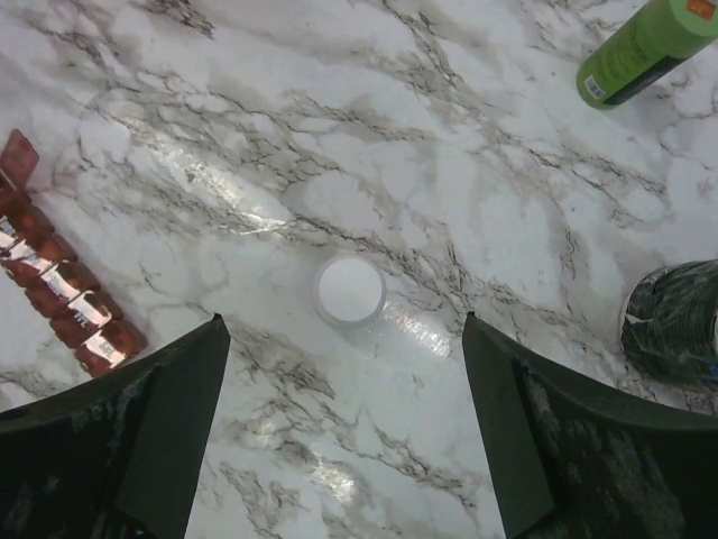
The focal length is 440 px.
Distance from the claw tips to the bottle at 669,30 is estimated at 30.5 cm.
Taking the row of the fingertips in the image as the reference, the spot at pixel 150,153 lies above it.
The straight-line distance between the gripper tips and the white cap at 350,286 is 11.7 cm.
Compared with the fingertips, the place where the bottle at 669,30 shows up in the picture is higher.
